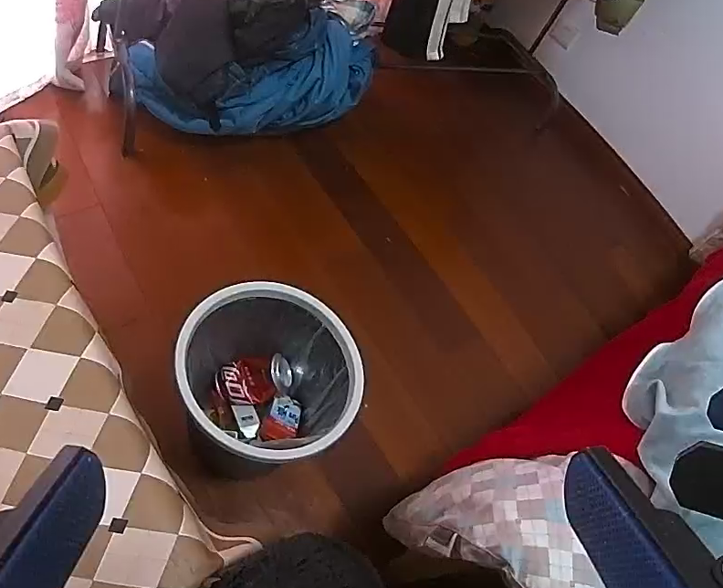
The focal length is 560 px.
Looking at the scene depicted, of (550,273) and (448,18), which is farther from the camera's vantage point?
(550,273)

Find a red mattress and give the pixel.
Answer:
(646, 324)

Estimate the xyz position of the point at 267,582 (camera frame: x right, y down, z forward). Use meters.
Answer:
(-0.068, 0.215, 0.374)

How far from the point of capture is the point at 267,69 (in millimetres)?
1114

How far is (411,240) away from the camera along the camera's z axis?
4.153 ft

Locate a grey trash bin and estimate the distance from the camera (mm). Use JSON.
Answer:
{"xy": [195, 339], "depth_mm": 701}

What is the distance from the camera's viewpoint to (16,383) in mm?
405

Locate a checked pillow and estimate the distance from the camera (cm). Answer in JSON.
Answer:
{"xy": [508, 516], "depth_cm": 52.3}

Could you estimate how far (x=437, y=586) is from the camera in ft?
2.75

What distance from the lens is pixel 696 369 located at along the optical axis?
0.55 metres

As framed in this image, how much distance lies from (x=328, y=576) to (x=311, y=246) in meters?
0.84

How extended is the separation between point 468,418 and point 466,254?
0.42m

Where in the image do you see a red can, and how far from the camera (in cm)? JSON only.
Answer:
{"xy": [242, 382], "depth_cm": 82.9}

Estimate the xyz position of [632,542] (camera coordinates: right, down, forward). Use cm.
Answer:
(4.6, 4.2, 8.0)

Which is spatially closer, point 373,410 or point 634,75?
point 373,410

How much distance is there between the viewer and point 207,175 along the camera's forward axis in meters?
1.16

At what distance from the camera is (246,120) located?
45.08 inches

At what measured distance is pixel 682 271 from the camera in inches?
63.99

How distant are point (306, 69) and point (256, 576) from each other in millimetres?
1045

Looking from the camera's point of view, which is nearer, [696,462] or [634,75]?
[696,462]

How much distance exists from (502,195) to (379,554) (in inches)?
39.29
